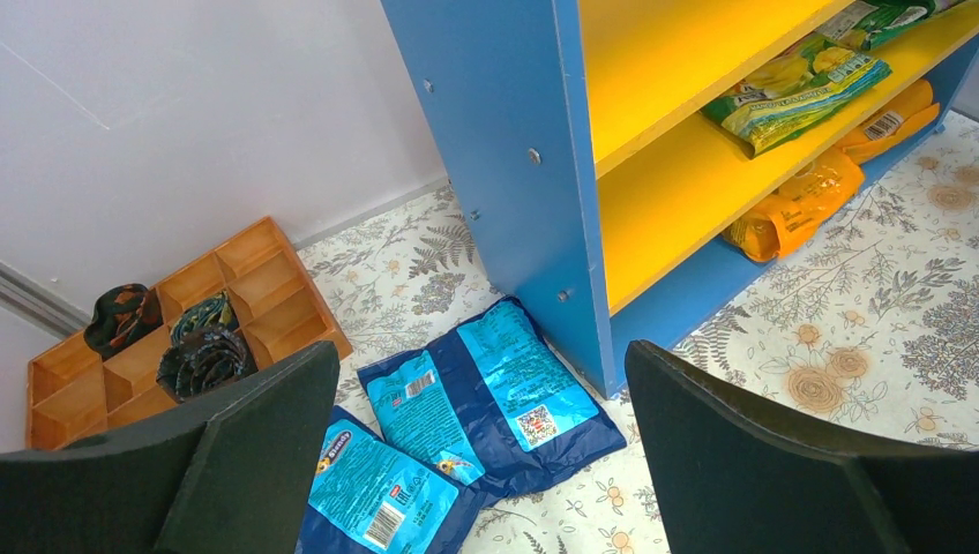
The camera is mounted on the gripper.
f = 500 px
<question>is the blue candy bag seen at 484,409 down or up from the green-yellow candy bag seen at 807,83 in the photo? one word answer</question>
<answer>down</answer>
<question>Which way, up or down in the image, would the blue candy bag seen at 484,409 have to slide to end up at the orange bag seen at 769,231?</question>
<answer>up</answer>
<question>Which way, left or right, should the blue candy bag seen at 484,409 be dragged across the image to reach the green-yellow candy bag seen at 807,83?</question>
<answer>right</answer>
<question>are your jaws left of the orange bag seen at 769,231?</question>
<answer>yes</answer>
